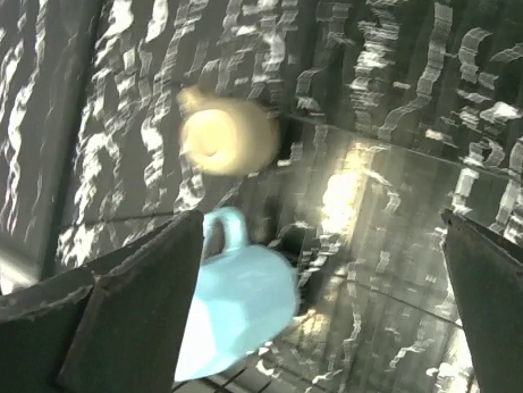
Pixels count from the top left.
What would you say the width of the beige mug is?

0.089 metres

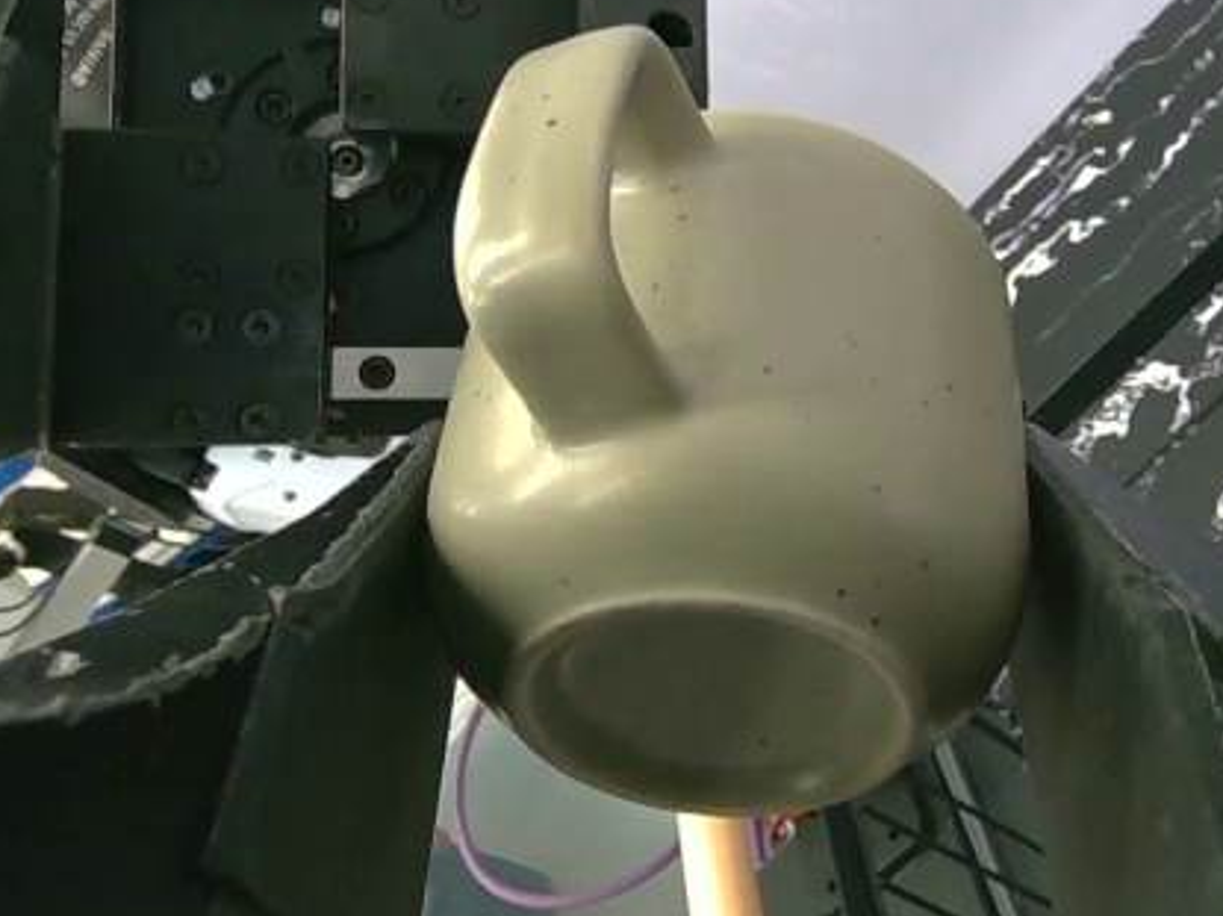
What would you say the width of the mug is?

0.056 metres

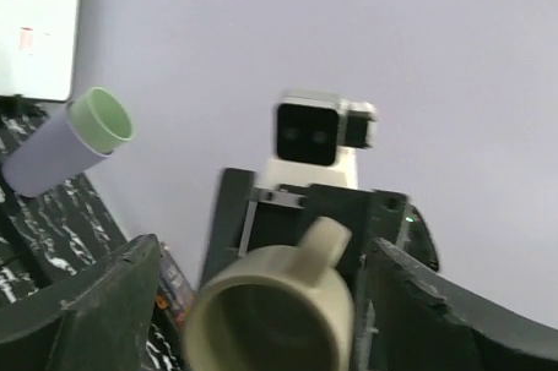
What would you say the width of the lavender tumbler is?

0.076 metres

